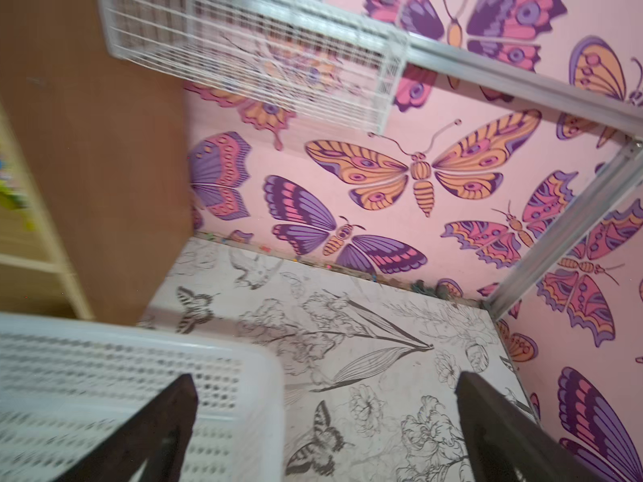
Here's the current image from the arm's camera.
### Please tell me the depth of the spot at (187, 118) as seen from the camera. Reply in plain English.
I'd say 46.7 centimeters.

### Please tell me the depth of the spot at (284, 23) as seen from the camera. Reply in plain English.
I'd say 36.4 centimeters.

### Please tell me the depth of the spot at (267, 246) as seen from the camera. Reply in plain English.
I'd say 61.2 centimeters.

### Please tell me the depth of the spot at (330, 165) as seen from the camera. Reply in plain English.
I'd say 49.4 centimeters.

